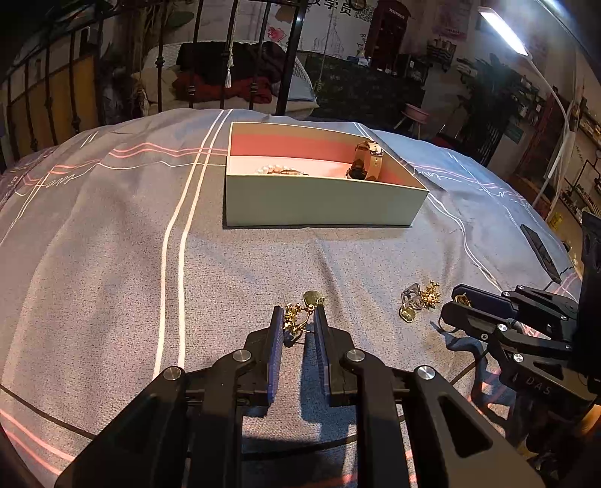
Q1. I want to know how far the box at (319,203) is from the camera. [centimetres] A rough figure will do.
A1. 19 cm

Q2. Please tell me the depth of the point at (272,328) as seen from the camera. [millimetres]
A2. 98 mm

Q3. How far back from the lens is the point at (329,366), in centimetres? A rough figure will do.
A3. 7 cm

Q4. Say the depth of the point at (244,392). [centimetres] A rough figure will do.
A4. 6 cm

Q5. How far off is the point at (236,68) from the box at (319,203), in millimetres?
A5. 1454 mm

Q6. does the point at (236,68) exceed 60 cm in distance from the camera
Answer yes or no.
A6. yes

